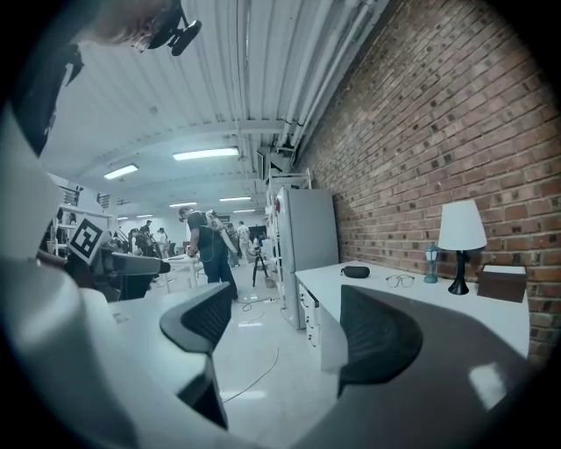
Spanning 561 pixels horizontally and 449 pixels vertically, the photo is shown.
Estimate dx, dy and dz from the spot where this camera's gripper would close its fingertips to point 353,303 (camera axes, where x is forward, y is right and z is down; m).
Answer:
(-0.038, 0.051, -0.001)

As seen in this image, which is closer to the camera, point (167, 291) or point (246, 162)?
point (167, 291)

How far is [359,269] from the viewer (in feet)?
2.36

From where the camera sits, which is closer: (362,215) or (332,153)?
(362,215)

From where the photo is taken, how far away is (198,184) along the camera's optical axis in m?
3.55

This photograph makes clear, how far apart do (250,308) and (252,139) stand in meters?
2.97

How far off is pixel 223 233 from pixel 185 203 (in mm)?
3223

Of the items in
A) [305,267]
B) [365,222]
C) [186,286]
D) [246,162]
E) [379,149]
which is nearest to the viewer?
[379,149]

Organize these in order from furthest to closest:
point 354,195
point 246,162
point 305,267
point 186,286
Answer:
1. point 246,162
2. point 186,286
3. point 305,267
4. point 354,195

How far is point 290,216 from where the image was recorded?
127.7 cm

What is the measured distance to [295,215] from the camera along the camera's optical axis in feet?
4.22

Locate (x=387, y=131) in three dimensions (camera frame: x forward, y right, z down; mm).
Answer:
(654, 704, -606)

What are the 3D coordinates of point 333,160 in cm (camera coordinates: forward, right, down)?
(138.4, 56.7, -68.1)

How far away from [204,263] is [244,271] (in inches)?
77.17

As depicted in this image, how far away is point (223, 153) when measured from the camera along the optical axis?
2058 millimetres

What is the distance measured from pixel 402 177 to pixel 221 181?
4.01 meters

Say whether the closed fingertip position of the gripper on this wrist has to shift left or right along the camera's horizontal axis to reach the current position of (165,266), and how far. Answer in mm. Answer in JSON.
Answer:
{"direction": "left", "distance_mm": 265}

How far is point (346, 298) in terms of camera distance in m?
0.08

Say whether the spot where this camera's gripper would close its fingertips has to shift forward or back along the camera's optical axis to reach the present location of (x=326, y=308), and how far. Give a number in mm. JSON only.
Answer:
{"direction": "forward", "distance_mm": 381}

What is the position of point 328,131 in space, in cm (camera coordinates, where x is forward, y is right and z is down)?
(138.8, 53.9, -107.6)

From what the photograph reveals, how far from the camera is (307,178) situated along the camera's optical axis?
6.494ft

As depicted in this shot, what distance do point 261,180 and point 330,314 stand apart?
3566 mm

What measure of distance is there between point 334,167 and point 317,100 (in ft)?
2.67

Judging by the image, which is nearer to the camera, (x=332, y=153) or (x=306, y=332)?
(x=306, y=332)

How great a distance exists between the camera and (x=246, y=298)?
2.02 m

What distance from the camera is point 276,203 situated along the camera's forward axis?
1549 millimetres

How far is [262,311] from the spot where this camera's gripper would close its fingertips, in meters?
1.97
